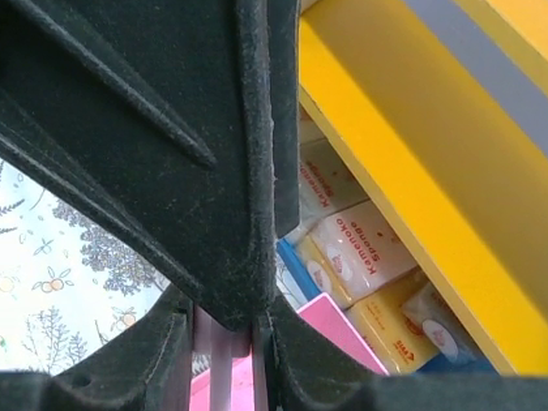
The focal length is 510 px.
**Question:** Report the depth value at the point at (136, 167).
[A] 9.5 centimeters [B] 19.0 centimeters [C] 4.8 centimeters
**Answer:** A

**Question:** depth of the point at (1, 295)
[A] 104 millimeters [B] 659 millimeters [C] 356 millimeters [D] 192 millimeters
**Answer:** C

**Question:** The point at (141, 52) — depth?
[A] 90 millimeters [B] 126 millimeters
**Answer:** A

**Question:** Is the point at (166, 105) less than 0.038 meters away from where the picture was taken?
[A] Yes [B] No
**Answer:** B

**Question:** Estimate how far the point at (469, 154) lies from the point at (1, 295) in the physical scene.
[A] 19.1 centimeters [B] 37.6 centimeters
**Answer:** B

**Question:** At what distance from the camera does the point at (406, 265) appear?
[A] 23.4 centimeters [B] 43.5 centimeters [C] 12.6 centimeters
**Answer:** B

